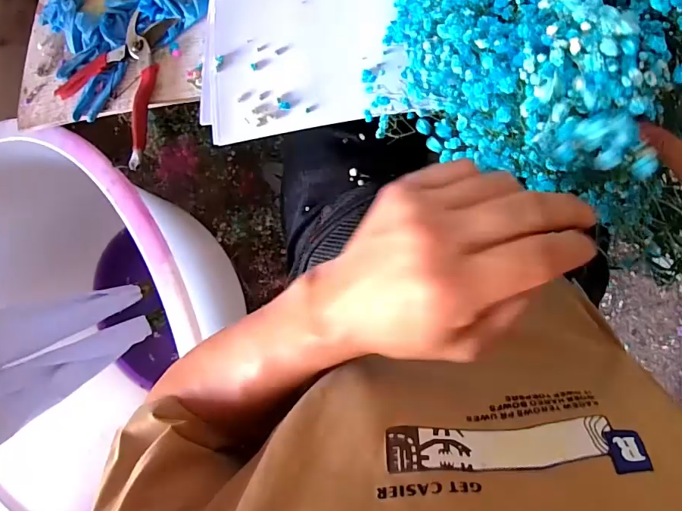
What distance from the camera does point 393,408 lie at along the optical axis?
24.9 centimetres

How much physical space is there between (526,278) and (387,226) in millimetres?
72

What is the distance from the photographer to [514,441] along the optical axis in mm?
215

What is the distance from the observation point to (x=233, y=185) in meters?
1.004

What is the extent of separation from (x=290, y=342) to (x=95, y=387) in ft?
2.550

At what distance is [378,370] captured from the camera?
0.281 m

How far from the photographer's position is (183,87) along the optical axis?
0.485m

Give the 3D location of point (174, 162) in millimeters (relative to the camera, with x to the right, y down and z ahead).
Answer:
(-381, -198, 987)

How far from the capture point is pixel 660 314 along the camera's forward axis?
104.4 cm

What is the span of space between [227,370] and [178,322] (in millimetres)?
258

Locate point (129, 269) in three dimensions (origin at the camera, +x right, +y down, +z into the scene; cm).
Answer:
(-56.7, 4.2, 114.9)

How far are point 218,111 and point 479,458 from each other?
40.5cm

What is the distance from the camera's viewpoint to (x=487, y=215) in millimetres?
194

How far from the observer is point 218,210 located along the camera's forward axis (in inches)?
40.02

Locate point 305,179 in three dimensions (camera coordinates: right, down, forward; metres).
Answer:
(-0.044, -0.091, 0.558)

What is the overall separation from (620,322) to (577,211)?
1.046 meters

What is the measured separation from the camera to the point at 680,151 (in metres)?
0.253
